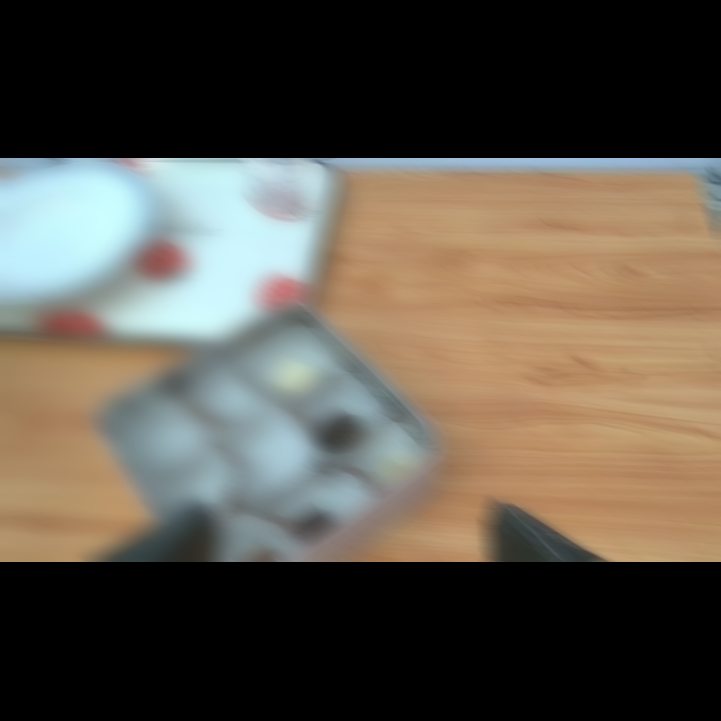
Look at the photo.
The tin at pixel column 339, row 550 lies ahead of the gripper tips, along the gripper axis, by 12cm.
